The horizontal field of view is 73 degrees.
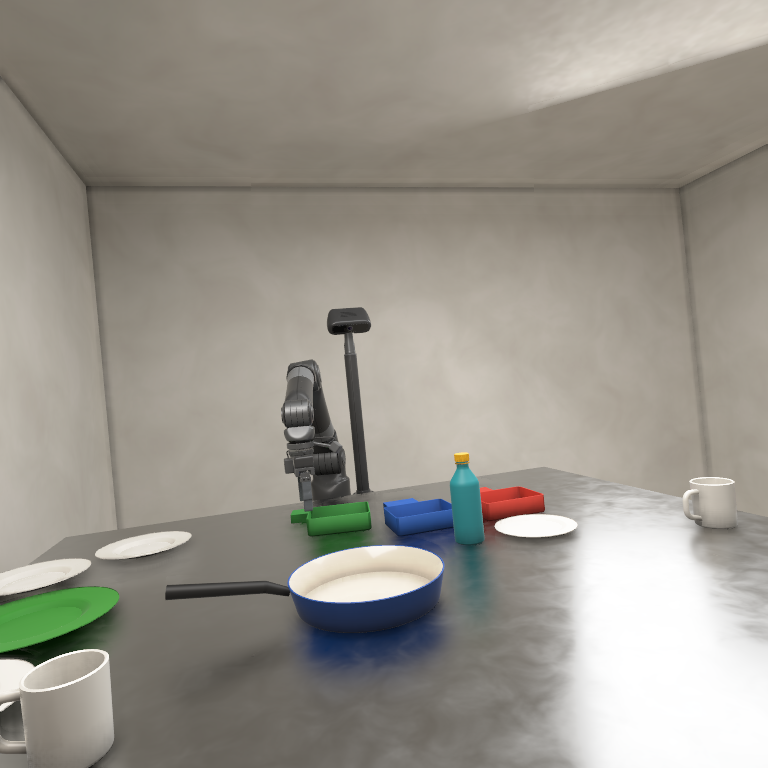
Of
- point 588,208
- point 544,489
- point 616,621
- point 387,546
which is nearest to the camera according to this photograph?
point 616,621

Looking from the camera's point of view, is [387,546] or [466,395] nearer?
[387,546]

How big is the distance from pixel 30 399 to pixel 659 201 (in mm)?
4069

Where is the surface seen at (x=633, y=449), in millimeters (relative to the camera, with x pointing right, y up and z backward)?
(1773, -465, -3666)

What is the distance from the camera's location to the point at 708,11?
1907 mm

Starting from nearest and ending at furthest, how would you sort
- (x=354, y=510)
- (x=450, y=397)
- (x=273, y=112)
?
(x=354, y=510)
(x=273, y=112)
(x=450, y=397)

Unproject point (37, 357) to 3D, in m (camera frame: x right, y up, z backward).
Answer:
(-1.331, 0.102, -1.982)

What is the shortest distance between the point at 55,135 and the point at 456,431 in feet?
8.588

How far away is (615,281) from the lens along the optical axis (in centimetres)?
367.3

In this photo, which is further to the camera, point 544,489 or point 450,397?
point 450,397

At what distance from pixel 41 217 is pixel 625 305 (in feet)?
11.522

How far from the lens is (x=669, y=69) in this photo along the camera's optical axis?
226.3cm

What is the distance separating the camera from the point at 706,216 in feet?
11.916

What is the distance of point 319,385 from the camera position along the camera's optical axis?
167.9 centimetres

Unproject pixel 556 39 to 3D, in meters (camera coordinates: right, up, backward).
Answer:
(0.663, 1.325, -1.984)

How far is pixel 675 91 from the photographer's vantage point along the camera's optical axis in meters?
2.453

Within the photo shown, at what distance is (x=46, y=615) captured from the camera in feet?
3.007

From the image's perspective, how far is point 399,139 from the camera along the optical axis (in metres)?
2.664

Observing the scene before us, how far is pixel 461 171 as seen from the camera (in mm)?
3148

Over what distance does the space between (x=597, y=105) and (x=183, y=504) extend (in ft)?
9.872

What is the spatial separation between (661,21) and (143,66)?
6.370ft

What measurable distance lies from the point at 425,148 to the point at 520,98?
58.0cm

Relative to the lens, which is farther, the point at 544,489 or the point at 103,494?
the point at 103,494
